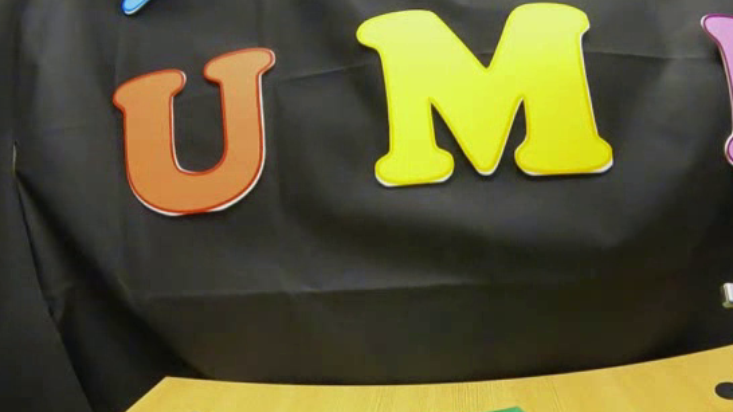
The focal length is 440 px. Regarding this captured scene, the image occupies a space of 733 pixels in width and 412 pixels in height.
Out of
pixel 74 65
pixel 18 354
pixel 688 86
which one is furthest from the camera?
pixel 74 65

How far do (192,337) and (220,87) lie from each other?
48.3cm

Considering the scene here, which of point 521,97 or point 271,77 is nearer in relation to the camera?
point 521,97

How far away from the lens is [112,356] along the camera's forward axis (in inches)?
27.38

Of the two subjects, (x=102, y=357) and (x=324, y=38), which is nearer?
(x=324, y=38)

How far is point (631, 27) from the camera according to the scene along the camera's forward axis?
52.4 cm

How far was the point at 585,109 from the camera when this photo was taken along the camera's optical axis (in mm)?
541

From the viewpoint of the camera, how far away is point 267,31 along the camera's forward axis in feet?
2.08

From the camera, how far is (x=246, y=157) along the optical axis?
0.64 m

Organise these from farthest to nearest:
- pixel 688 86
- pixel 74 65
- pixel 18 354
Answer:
pixel 74 65, pixel 18 354, pixel 688 86

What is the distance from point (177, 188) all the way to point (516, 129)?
0.53 meters

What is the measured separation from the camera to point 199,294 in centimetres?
66.0

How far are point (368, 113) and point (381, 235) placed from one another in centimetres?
20.2

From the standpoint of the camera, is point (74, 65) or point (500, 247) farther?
point (74, 65)

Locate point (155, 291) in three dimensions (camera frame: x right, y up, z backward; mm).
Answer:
(-370, -160, -670)

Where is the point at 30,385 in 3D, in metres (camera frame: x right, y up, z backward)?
(-0.667, -0.369, -0.575)

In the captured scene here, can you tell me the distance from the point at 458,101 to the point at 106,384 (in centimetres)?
88.6

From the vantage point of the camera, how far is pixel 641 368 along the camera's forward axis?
1.770 ft

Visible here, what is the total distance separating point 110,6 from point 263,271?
703 mm

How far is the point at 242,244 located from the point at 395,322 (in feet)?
0.90

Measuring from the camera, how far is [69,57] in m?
0.67

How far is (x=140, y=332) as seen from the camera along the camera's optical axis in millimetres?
692

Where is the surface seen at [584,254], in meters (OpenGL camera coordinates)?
(0.313, -0.070, -0.555)
